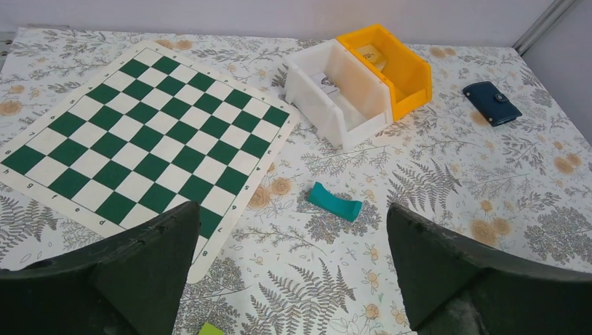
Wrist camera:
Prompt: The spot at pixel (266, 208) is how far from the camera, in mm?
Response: 452 millimetres

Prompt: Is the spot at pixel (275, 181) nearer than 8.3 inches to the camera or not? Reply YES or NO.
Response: NO

